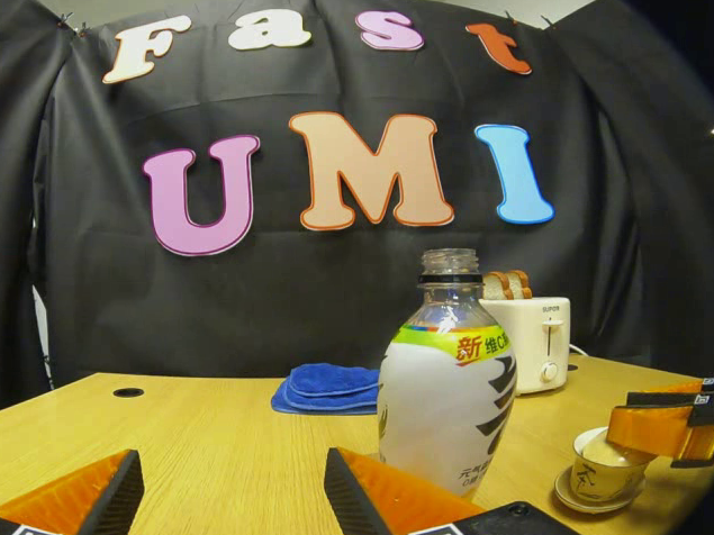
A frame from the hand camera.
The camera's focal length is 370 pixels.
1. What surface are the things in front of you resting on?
They are resting on a light wooden table.
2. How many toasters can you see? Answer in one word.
One
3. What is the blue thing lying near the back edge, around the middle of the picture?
It is a folded blue cloth.
4. Which is nearer to the camera, would you say: the point at (99, 437) or the point at (255, 347)? Tell me briefly.
That's the point at (99, 437).
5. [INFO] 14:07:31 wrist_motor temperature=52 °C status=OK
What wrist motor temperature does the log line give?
52 °C
6. Which of the wooden table located at (213, 517) and the point at (272, 83) is the camera farther from? Tell me briefly.
The point at (272, 83) is deeper.
7. The point at (188, 451) and the wooden table located at (213, 517): distance? Tell me briefly.
They're about 139mm apart.
8. Which has the larger depth value, the point at (188, 451) or the point at (323, 272)? Tell me briefly.
The point at (323, 272) is the farther one.
